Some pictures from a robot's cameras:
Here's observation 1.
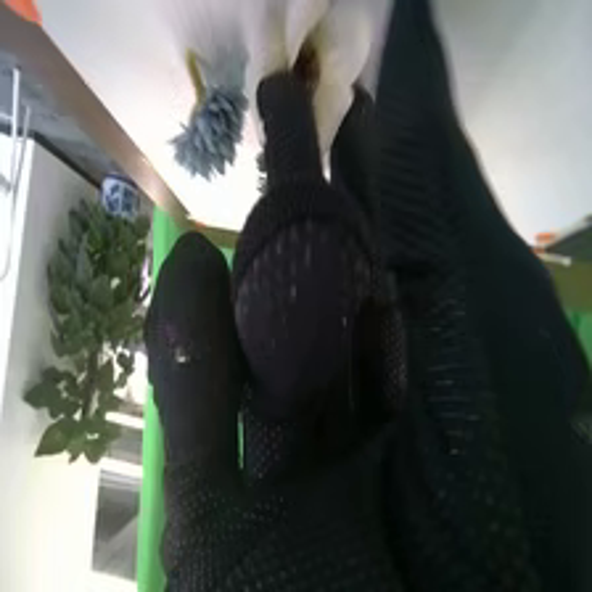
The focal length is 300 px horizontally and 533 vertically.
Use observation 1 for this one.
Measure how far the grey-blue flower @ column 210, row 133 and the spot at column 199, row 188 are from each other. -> 0.127 m
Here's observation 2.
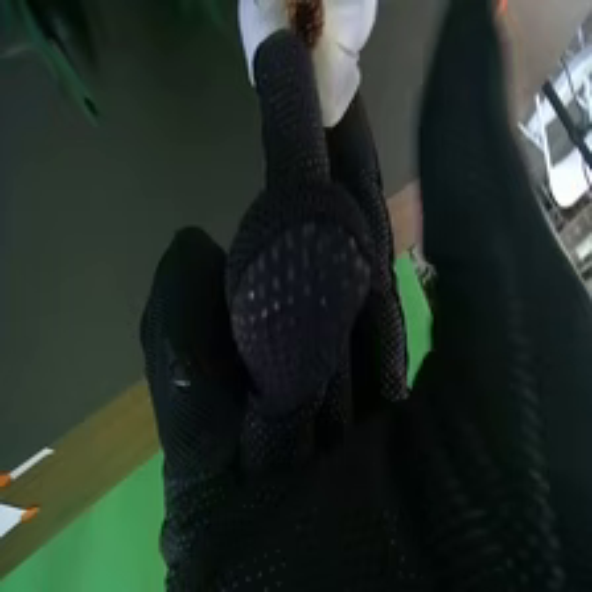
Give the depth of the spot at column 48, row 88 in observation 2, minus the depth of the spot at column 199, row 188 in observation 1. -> -0.120 m
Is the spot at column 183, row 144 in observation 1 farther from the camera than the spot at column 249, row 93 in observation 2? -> no
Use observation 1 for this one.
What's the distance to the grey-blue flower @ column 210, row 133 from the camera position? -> 0.120 m
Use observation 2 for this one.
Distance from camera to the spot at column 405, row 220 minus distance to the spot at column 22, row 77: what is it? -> 0.282 m
